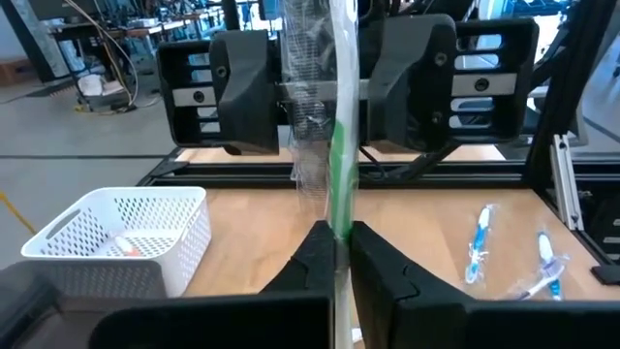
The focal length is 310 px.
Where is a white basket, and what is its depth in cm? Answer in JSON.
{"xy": [158, 216], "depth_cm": 50.2}
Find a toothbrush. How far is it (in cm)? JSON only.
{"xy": [545, 251], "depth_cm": 42.2}
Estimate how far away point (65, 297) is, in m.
0.402
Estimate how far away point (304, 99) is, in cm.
14.3
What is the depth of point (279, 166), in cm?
64.8
